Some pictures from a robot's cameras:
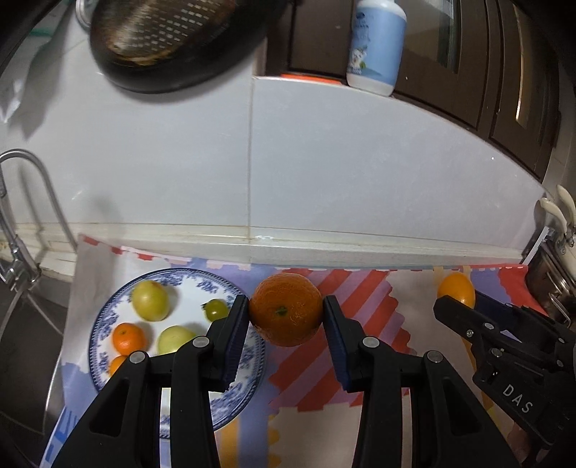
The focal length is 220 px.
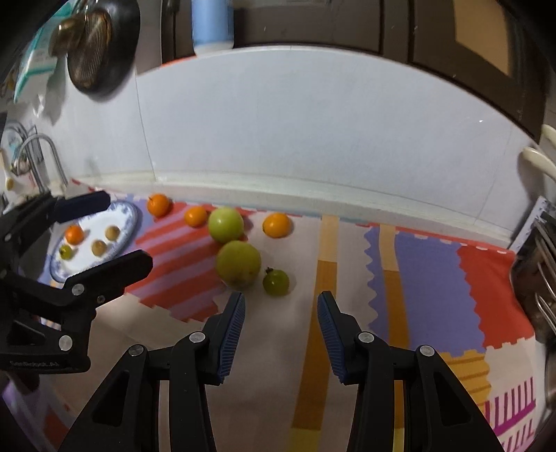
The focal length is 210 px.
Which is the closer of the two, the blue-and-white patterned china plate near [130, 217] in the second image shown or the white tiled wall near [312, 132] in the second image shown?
The white tiled wall, by the look of it.

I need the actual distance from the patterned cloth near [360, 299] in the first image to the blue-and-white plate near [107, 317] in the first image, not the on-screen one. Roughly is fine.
Roughly 342 mm.

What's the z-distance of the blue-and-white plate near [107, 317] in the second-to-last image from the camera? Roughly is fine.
205 mm from the camera.

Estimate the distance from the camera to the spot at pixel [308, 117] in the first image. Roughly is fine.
Depth: 202 mm.

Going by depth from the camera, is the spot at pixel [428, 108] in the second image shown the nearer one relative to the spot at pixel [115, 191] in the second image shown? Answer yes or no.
Yes.

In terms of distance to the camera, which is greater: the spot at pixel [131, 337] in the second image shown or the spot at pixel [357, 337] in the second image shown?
Farther: the spot at pixel [131, 337] in the second image shown

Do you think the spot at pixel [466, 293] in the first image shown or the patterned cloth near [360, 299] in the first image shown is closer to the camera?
The spot at pixel [466, 293] in the first image shown is closest.

